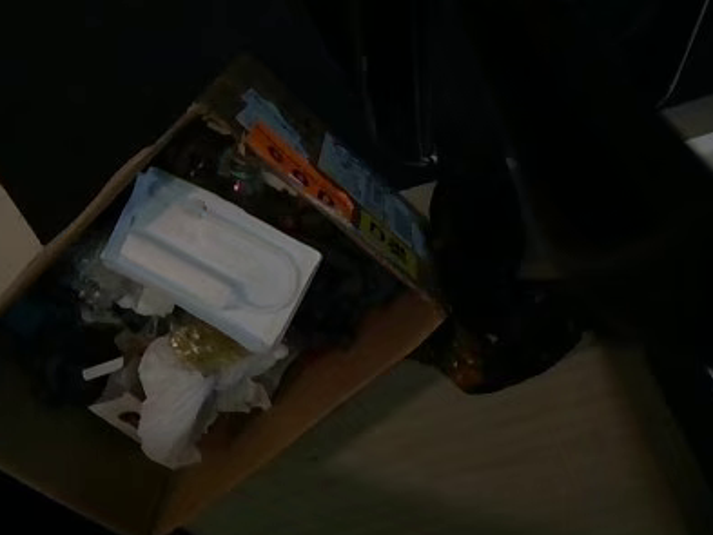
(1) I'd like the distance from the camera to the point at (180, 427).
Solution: ~69.6 cm
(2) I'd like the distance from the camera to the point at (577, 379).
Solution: ~82.3 cm
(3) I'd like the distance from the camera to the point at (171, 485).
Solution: ~79.9 cm
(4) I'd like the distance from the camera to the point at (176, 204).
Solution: ~61.8 cm
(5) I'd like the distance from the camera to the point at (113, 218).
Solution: ~63.1 cm
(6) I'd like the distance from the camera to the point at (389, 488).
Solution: ~92.0 cm
